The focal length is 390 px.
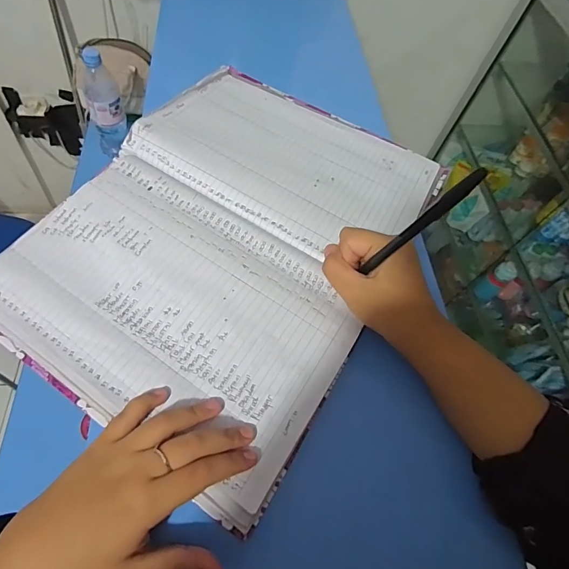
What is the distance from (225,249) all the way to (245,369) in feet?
0.354

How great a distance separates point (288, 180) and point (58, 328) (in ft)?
0.845

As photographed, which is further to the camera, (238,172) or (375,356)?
(238,172)

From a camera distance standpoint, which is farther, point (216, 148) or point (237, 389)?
point (216, 148)

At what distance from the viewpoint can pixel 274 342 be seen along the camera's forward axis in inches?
12.36

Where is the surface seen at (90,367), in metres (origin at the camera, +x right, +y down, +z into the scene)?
(-0.148, 0.063, 0.285)

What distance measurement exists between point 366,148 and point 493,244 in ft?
3.929

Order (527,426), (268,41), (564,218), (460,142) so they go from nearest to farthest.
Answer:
(527,426) → (268,41) → (564,218) → (460,142)

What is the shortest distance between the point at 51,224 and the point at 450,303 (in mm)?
1397

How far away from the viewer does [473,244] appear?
1.523m

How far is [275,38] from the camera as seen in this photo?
900 mm

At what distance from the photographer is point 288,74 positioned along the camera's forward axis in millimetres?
954

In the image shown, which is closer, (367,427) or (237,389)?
(237,389)

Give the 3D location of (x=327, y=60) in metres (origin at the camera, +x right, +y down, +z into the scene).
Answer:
(0.096, -0.533, 0.930)

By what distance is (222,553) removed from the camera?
0.924ft

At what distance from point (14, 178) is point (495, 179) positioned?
180.5 cm

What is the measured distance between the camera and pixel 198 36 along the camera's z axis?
871mm

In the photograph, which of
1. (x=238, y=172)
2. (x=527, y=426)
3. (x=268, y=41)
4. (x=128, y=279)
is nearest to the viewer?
(x=527, y=426)

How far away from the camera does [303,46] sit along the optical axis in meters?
0.912

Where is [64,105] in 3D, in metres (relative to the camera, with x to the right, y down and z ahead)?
(-0.731, -0.594, 1.195)

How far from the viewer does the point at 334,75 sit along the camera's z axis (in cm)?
95.0

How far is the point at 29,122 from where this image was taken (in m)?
1.212

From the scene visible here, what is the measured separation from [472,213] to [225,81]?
111.7 cm
